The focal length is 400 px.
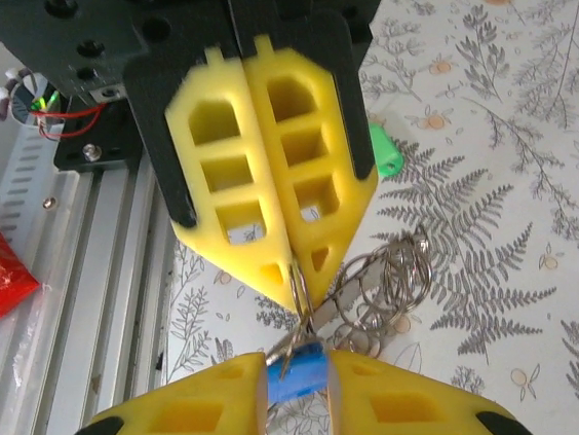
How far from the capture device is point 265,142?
9.4 cm

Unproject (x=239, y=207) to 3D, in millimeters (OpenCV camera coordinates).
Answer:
(-12, -2, 96)

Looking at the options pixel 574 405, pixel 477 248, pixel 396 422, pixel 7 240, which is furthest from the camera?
pixel 7 240

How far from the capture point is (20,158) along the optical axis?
33.8cm

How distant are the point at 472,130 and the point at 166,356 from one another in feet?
0.862

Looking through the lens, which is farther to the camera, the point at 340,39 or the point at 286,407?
the point at 286,407

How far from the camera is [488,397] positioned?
0.213m

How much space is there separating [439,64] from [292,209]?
0.289 metres

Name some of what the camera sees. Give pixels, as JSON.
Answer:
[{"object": "green-headed key", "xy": [381, 154]}]

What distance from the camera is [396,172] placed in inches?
11.21

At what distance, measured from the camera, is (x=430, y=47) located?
0.337 meters

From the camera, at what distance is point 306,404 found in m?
0.223

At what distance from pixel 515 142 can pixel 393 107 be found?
0.092 m

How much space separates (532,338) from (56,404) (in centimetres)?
28.3

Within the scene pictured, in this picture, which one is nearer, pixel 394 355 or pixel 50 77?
pixel 50 77

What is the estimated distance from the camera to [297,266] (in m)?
0.098

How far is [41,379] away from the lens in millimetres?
249

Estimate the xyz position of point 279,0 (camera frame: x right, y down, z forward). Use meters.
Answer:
(-0.002, -0.049, 0.090)
